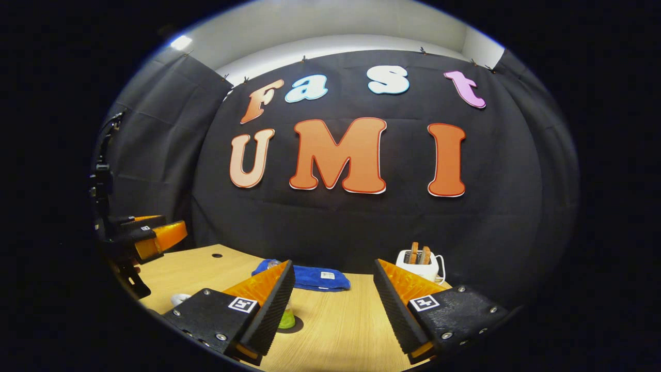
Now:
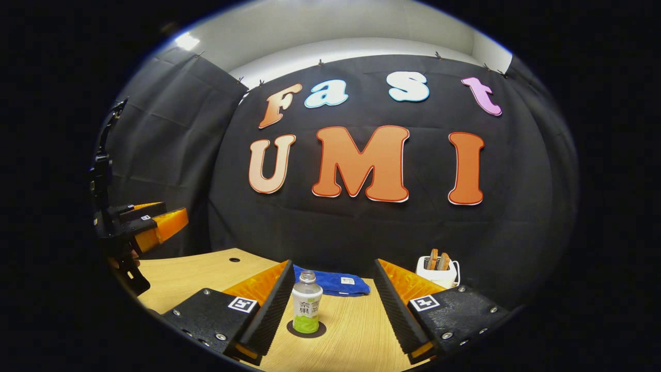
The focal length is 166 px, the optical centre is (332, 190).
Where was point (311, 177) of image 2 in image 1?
[288, 170]
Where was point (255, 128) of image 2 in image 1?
[237, 124]
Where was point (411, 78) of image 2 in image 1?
[391, 71]
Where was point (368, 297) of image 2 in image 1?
[349, 293]
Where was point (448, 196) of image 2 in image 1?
[428, 187]
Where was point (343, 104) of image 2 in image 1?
[322, 98]
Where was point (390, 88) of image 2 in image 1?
[370, 81]
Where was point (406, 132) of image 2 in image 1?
[383, 123]
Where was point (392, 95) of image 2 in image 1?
[371, 88]
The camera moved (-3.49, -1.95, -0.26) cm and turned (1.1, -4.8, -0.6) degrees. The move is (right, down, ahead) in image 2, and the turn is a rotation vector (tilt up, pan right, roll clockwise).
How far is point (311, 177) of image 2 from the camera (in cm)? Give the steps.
Same point in image 1: (288, 170)
Lens distortion: small
Without the rotation = (288, 170) rotated by (-1.1, 4.8, 0.6) degrees = (303, 173)
Shift in x = 303 − 311 = -8 px, too small to triangulate
Depth ≈ 64.4 cm
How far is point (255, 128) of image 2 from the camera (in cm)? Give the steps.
Same point in image 1: (237, 124)
Lens distortion: too large to triangulate
Depth ≈ 84.7 cm
